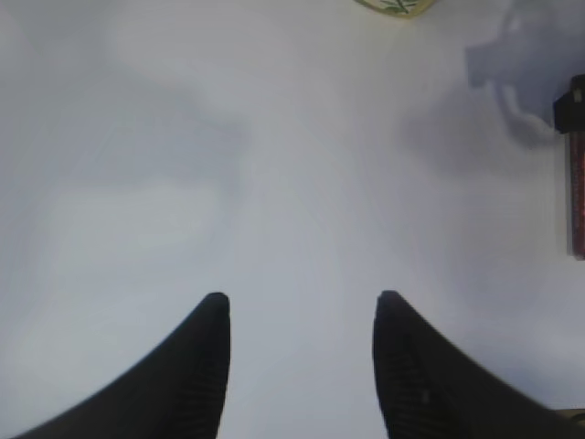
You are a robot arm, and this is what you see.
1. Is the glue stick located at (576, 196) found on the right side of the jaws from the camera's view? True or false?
True.
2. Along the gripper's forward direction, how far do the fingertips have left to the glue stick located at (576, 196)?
20.3 centimetres.
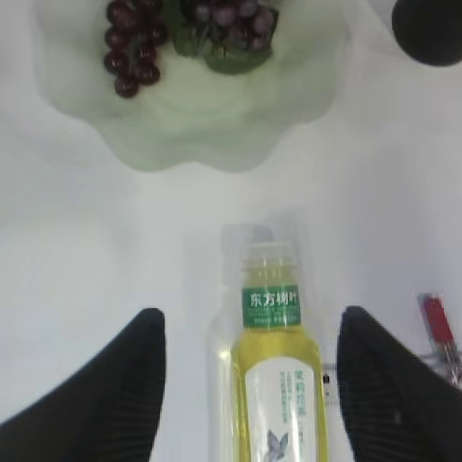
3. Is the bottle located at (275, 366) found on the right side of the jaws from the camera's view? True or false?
True.
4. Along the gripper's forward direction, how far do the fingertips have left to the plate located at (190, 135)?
27.7 centimetres.
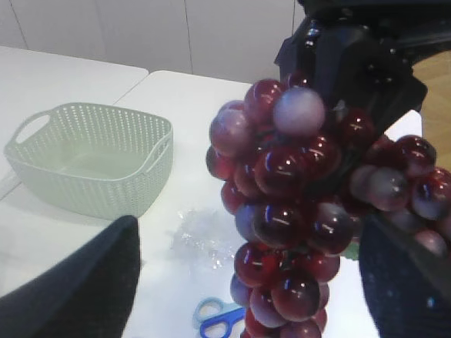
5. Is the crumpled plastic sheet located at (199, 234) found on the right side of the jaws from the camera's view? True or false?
False.
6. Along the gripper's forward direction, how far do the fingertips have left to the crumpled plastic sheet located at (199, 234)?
32.7 centimetres.
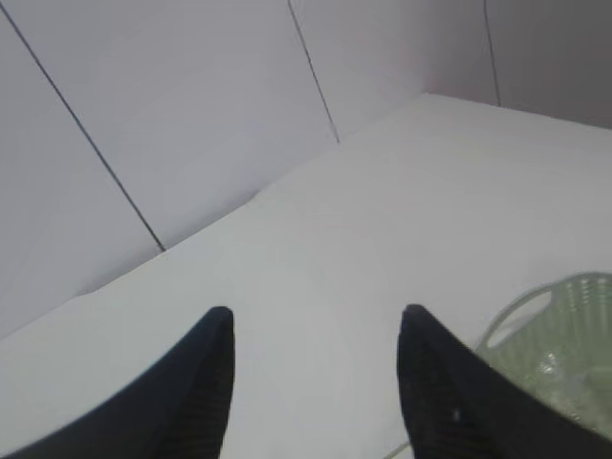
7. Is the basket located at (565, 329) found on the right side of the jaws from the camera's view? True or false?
True.
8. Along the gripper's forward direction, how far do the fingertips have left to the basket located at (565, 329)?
22.7 centimetres.
